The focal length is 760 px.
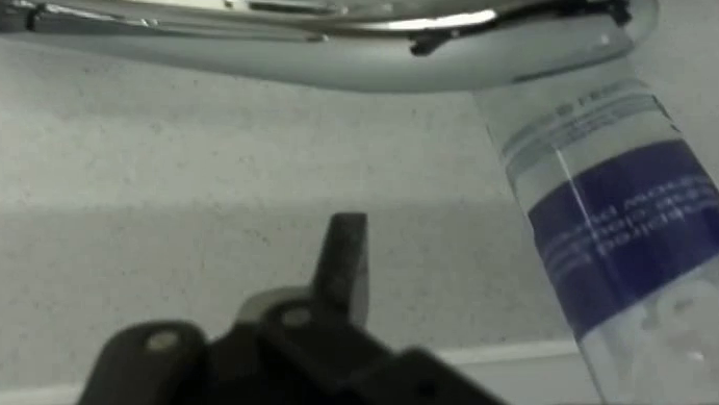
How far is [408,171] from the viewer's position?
42.4 cm

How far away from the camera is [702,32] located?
1.238 feet

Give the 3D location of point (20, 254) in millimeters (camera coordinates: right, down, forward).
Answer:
(-156, 23, 370)

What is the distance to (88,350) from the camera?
34.5cm

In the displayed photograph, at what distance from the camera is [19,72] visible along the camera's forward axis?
332 mm

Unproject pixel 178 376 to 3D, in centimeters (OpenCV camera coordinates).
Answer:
(-2.4, 2.3, 10.5)

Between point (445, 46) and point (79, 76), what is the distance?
8.65 inches

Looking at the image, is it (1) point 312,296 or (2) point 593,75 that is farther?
(2) point 593,75

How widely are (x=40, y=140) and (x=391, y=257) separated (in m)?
0.18

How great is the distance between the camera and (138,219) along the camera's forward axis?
1.300 feet

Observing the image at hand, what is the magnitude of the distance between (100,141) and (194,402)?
28.5cm

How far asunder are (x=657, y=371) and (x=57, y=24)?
0.22m

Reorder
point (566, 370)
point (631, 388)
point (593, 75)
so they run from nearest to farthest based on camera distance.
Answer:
point (631, 388) → point (593, 75) → point (566, 370)

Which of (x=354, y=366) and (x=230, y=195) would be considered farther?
(x=230, y=195)

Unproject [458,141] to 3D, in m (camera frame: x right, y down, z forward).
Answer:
(0.055, -0.034, 0.416)

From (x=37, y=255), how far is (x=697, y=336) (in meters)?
0.29

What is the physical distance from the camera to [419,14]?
171 mm

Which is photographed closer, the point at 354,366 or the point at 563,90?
the point at 354,366

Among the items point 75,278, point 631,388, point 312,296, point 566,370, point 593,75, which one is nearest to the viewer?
point 312,296

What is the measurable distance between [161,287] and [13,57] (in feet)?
0.40

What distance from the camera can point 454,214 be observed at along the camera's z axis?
1.453 ft

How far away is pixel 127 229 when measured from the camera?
39.0cm

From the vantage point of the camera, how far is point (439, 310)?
394 millimetres
